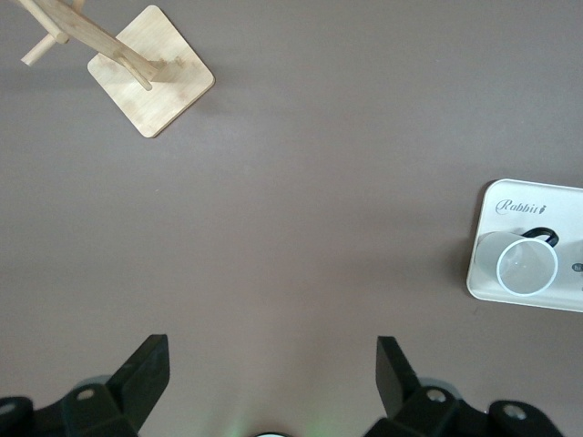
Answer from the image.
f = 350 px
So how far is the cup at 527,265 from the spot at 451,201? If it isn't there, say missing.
About 17.1cm.

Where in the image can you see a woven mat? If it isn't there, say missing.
missing

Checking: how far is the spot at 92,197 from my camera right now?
About 64.0cm.

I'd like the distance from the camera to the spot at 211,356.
About 68.0cm.

